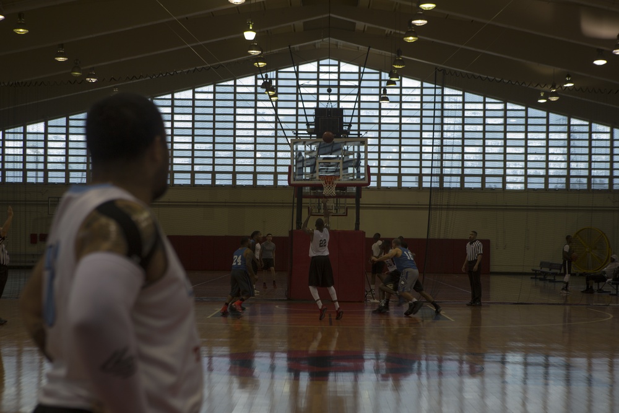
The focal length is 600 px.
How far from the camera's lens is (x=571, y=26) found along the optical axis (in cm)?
1695

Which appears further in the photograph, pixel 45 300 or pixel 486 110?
pixel 486 110

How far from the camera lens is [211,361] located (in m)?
7.40

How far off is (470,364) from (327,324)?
3833 millimetres

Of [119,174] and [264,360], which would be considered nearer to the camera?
[119,174]

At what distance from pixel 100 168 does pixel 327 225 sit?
33.9ft

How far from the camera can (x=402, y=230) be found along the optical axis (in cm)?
2812

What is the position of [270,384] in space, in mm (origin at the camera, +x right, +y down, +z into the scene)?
(-406, 1864, 6285)

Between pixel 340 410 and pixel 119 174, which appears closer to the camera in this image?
pixel 119 174

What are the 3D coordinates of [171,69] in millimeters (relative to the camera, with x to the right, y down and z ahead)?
(-5334, -5298, 23203)

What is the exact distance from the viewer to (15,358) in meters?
7.52

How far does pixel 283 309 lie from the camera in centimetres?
1327

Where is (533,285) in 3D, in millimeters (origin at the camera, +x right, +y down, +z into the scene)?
(8316, 2913, 22203)

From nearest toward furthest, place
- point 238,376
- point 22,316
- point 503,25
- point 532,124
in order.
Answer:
1. point 22,316
2. point 238,376
3. point 503,25
4. point 532,124

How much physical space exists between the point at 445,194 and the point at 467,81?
211 inches

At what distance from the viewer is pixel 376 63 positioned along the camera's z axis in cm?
2812

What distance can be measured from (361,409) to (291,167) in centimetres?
1166

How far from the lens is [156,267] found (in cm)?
132

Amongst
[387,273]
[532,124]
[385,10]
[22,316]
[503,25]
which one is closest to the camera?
[22,316]

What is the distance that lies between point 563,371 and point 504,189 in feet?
68.3

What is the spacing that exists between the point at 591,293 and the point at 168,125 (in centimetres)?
1831

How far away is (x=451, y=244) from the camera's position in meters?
27.1

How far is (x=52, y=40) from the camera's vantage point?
17734 mm
